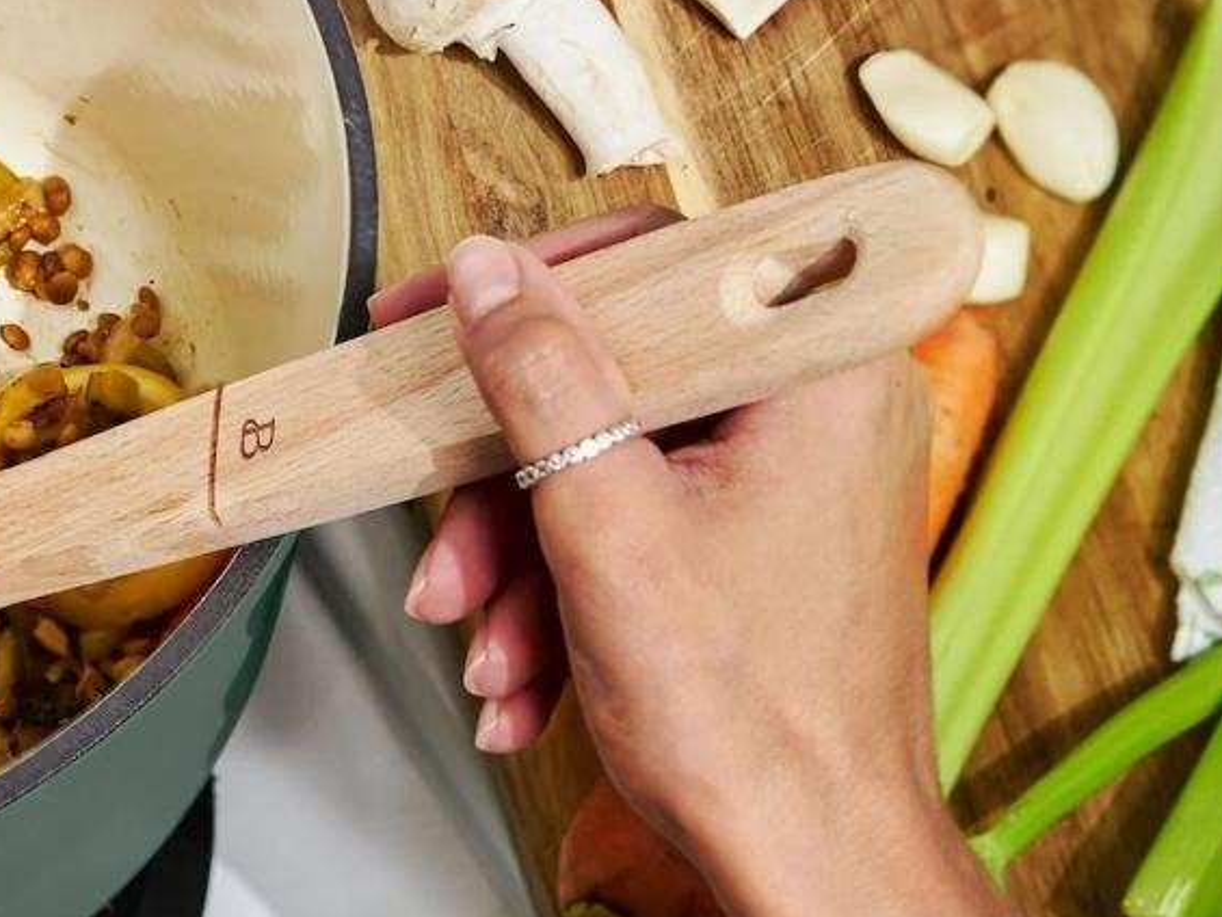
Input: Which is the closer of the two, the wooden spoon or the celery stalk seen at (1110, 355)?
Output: wooden spoon
